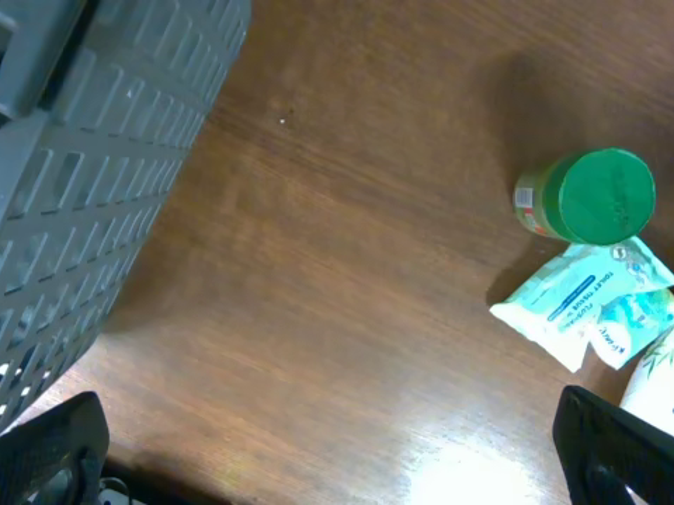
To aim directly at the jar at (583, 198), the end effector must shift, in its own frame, down.
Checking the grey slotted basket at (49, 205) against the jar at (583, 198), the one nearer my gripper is the grey slotted basket.
